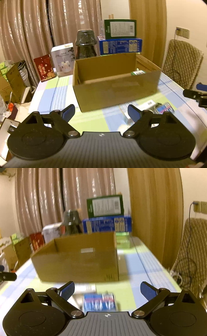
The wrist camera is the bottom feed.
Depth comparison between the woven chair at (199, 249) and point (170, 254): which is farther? point (170, 254)
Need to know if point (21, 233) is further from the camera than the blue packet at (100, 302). yes
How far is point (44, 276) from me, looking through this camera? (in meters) 0.39 m
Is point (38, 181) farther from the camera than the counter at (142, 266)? yes
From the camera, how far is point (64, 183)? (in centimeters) 133 cm
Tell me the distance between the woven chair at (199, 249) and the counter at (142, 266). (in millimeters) 509 mm
